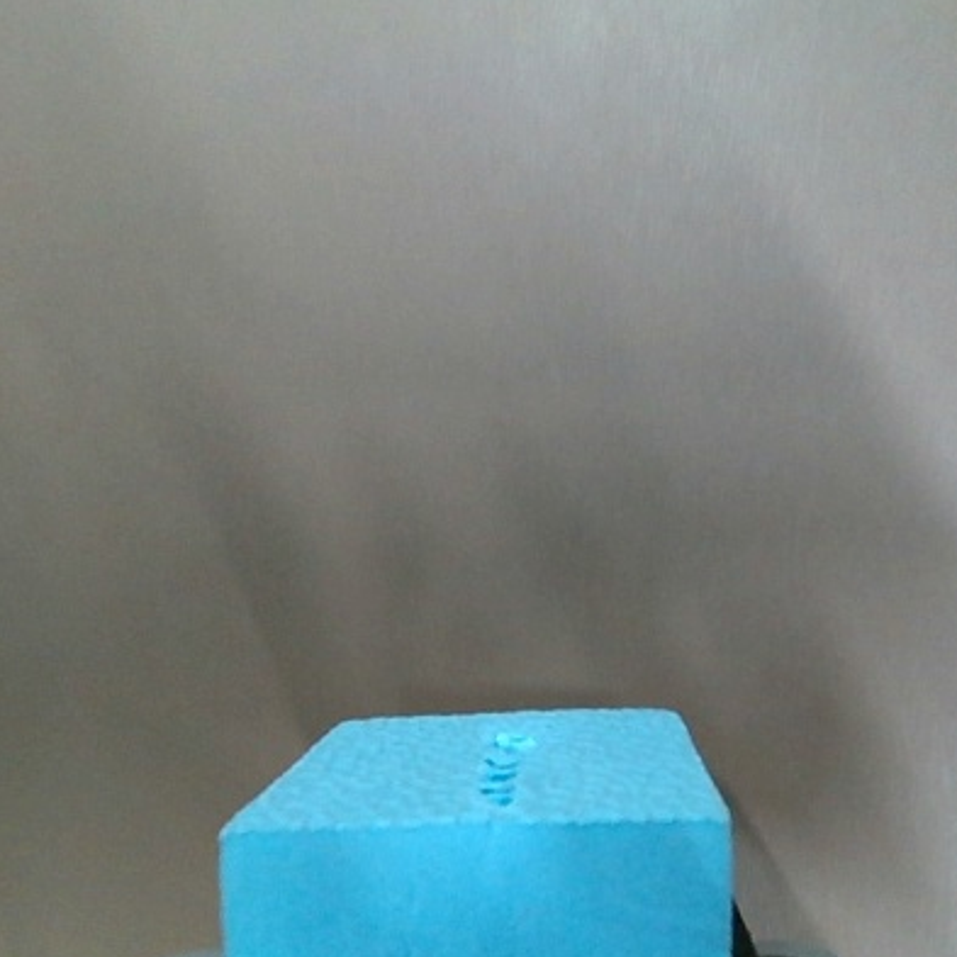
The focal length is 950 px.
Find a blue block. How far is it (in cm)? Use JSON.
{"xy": [480, 904], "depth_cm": 10.0}
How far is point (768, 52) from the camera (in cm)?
18.4
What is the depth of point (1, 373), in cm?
23.8
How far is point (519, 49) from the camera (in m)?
0.200
